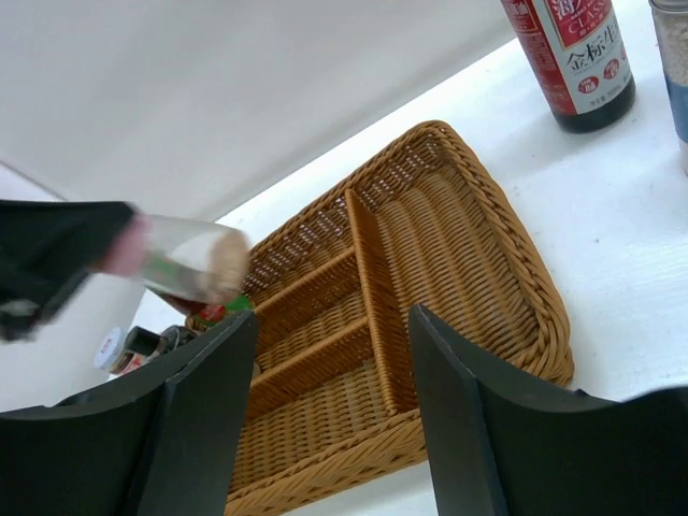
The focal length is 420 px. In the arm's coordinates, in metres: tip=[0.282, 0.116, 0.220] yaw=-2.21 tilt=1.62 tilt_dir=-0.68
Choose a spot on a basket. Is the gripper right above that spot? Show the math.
Basket: at (419, 228)
Where the gripper would land: (544, 462)
Error right in the picture: about -0.044 m
Error up in the picture: about 0.230 m
Picture right, in the arm's axes = (cos(yaw), sin(yaw)) = (cos(-2.21), sin(-2.21)) = (-0.597, -0.803)
Picture up, in the arm's axes = (-sin(yaw), cos(yaw)) = (0.803, -0.597)
Move = error right * picture right + error up * picture up = -0.044 * (-0.597, -0.803) + 0.230 * (0.803, -0.597) = (0.211, -0.102) m
Target = tip + move = (0.282, 0.116) + (0.211, -0.102) = (0.493, 0.014) m
Length of the move = sqrt(0.211^2 + (-0.102)^2) = 0.234 m
Lined up (within 0.02 m)? 0.234 >= 0.02, so no
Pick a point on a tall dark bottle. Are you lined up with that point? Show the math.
Tall dark bottle: at (570, 38)
Where the gripper would land: (544, 462)
Error right in the picture: about 0.138 m
Error up in the picture: about 0.236 m
Picture right, in the arm's axes = (cos(yaw), sin(yaw)) = (cos(-2.21), sin(-2.21)) = (-0.597, -0.803)
Picture up, in the arm's axes = (-sin(yaw), cos(yaw)) = (0.803, -0.597)
Move = error right * picture right + error up * picture up = 0.138 * (-0.597, -0.803) + 0.236 * (0.803, -0.597) = (0.107, -0.252) m
Target = tip + move = (0.282, 0.116) + (0.107, -0.252) = (0.389, -0.136) m
Length of the move = sqrt(0.107^2 + (-0.252)^2) = 0.274 m
Lined up (within 0.02 m)? 0.274 >= 0.02, so no
